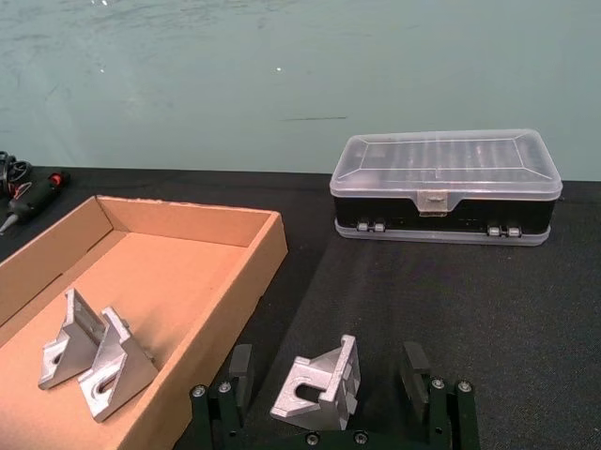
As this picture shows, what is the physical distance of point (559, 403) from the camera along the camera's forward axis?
17.9 cm

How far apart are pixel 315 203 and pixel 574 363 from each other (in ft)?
0.75

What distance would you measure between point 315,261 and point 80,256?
0.23 metres

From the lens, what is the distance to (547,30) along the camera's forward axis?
0.47 metres

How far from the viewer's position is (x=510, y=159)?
27.2 cm

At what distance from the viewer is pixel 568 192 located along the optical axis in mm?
305

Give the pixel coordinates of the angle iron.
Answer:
(315, 399)

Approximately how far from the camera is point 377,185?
0.899 feet

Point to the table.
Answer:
(525, 309)

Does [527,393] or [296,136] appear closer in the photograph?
[527,393]

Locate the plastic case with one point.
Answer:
(441,184)

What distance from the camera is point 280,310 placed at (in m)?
0.26

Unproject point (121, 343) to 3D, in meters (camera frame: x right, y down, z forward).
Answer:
(-0.095, 0.063, 0.197)

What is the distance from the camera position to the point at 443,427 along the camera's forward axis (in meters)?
0.12

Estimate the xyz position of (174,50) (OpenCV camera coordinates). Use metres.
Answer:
(-0.233, -0.327, 0.681)

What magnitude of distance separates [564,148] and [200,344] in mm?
604

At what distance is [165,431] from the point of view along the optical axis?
0.18 metres

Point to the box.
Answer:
[268,247]

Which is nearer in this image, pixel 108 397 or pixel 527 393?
pixel 527 393

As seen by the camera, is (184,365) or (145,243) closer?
(184,365)

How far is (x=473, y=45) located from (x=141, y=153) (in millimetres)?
734
